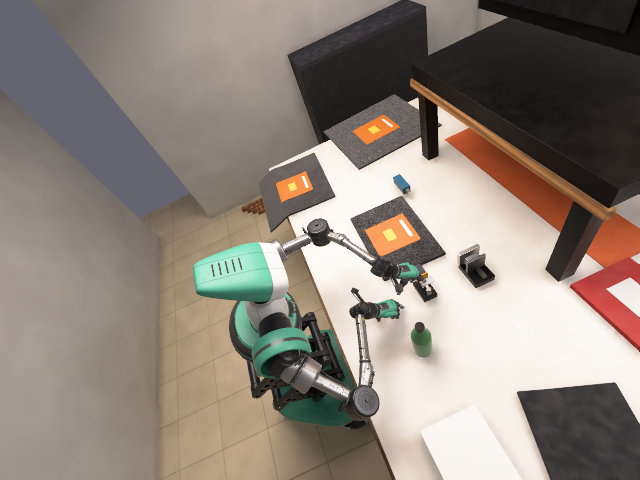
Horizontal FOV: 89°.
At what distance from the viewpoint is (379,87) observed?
2.722 m

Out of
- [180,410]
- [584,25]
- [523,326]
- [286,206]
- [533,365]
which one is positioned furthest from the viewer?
[180,410]

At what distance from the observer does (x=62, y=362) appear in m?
1.763

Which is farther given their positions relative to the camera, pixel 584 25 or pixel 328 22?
pixel 328 22

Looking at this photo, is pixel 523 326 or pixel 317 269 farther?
pixel 317 269

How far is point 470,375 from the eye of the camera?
1195mm

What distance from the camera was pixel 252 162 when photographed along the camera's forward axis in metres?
3.170

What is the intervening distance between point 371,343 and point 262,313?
1.691 feet

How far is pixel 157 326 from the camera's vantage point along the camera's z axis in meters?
2.732

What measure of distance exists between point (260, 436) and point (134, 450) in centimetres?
75.0

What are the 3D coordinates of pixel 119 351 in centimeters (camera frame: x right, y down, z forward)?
(-135.3, 75.2, 219.5)

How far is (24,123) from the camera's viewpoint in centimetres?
232.4

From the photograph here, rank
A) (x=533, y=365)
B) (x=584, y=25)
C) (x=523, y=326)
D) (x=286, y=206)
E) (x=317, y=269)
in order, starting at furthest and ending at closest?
(x=286, y=206), (x=317, y=269), (x=523, y=326), (x=533, y=365), (x=584, y=25)

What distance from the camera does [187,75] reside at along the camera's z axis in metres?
2.493

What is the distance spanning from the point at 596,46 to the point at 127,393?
301.5 centimetres

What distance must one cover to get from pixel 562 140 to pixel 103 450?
2.528 metres

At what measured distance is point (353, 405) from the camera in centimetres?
101.6

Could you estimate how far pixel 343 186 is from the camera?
79.95 inches

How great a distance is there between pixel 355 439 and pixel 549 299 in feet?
4.143

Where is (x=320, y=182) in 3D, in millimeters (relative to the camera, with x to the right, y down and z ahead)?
(3, -371, 2099)

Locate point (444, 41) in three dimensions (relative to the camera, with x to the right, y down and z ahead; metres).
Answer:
(1.136, -1.812, 2.969)

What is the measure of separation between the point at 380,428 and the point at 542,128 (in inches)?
46.51

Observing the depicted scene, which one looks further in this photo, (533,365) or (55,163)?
(55,163)
